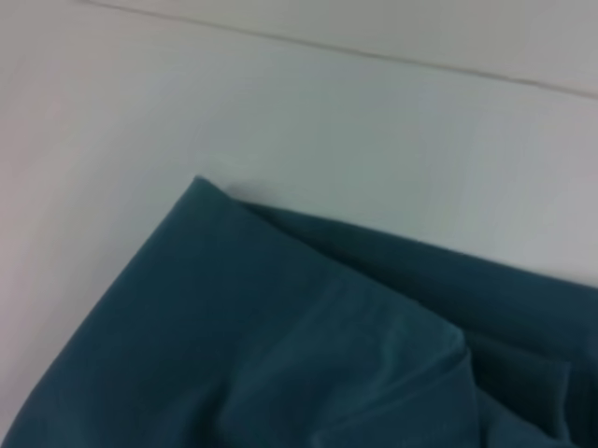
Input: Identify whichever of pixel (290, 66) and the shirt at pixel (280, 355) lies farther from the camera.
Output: Pixel (290, 66).
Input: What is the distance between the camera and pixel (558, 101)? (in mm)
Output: Approx. 313 mm.
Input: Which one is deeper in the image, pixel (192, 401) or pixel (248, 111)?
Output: Pixel (248, 111).
